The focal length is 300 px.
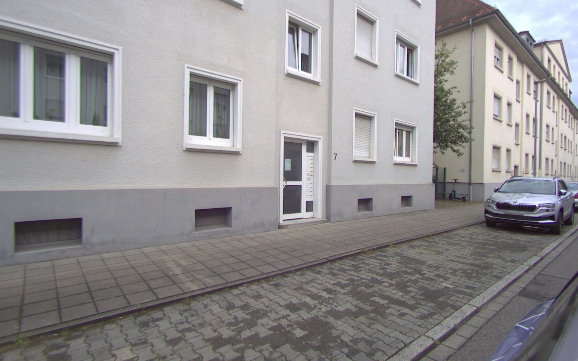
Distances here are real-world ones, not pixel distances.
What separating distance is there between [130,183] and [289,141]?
4143 mm

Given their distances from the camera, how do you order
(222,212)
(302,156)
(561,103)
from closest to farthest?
(222,212) → (302,156) → (561,103)

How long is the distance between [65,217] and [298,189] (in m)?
5.34

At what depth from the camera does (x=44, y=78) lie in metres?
4.78

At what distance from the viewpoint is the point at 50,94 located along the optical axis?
4829 mm

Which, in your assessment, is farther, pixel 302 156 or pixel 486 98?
pixel 486 98

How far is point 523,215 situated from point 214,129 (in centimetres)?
872

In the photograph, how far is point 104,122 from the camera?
5.20 meters

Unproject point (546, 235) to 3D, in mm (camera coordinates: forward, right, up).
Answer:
(8062, 7051, -1511)

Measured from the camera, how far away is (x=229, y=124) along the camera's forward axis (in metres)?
6.64

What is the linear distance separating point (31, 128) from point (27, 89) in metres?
0.57

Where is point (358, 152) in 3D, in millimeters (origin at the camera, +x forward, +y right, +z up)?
(9623, 2382, 779)

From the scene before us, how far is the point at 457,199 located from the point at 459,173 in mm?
1502

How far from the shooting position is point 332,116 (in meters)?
8.60

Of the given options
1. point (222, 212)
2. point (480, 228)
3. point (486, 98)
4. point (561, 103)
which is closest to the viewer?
point (222, 212)

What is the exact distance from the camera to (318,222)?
8188 millimetres

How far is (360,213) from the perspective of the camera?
30.6ft

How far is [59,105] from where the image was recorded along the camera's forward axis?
4890mm

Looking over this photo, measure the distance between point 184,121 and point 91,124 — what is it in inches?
60.0

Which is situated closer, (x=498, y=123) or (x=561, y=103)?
(x=498, y=123)

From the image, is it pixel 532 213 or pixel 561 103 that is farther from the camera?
pixel 561 103

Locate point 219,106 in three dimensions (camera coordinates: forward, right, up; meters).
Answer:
(6.80, -1.49, 1.54)

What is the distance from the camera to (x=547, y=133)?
26894 millimetres
